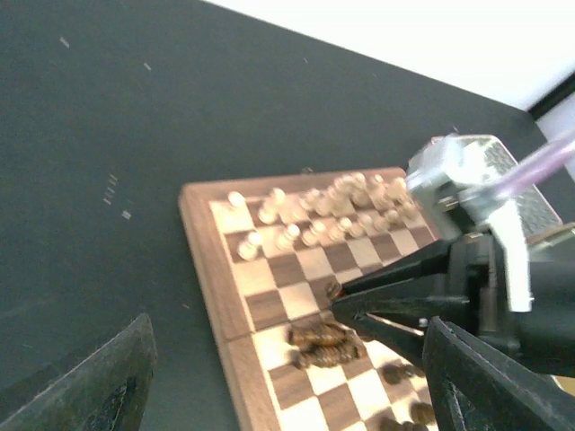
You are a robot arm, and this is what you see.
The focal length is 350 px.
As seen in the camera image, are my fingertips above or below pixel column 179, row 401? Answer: above
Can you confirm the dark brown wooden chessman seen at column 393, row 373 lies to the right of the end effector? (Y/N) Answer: Y
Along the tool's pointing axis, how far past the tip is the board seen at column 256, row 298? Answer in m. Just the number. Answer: 0.159
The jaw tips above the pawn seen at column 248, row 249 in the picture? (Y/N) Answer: N
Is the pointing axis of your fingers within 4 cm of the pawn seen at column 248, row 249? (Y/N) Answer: N
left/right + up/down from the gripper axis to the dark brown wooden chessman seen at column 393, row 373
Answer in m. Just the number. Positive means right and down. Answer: [0.084, 0.170]
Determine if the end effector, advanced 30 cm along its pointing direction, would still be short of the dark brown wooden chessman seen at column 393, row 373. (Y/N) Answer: N
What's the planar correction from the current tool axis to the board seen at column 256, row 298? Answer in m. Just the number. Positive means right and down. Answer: [-0.029, 0.113]
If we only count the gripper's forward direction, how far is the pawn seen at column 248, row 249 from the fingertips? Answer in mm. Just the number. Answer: 182
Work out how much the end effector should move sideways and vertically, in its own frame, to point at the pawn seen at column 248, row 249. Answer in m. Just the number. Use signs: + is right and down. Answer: [-0.037, 0.079]
